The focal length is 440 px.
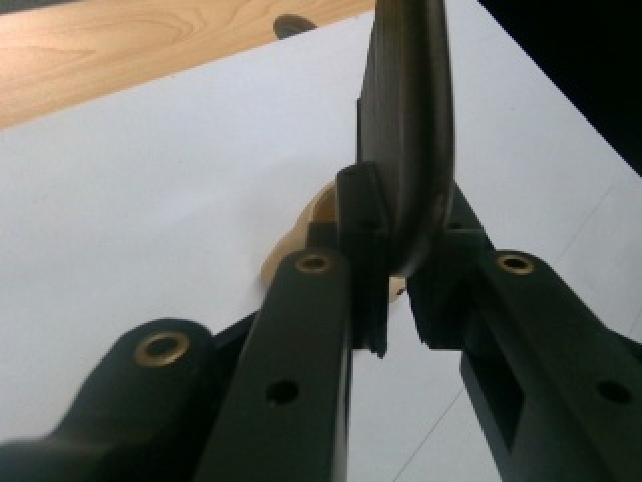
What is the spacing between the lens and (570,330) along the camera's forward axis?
0.061 m

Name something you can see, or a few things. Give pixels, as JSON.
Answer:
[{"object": "blade", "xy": [408, 129]}]

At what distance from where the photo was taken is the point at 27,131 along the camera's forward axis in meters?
0.270

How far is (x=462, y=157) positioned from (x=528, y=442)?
35.7 centimetres

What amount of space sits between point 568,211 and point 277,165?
0.948 ft

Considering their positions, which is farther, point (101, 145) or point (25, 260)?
point (101, 145)

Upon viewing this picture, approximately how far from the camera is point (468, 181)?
0.377 m

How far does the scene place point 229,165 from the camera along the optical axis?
0.304 meters

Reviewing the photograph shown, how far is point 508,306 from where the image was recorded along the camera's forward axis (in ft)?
0.223

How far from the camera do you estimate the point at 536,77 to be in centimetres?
48.8

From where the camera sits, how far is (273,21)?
0.409 meters

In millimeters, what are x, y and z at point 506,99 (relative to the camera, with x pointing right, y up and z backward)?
(199, 152, -448)

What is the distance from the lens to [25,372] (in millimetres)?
219

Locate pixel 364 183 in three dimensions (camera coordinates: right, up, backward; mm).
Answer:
(11, 14, -107)

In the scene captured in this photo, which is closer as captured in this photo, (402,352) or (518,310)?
(518,310)

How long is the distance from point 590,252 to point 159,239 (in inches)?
14.77

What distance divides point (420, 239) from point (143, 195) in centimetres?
23.6

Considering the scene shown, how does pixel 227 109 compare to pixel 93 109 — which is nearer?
pixel 93 109
